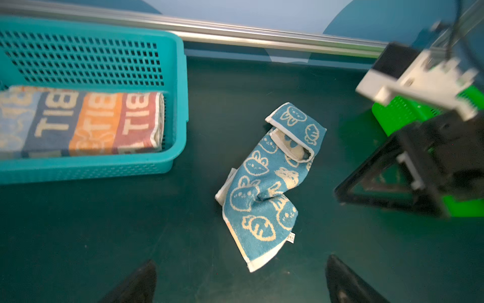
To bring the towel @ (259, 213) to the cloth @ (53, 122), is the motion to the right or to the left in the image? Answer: left
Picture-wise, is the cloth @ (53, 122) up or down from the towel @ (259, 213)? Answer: up
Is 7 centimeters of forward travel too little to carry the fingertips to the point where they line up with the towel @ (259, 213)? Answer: yes
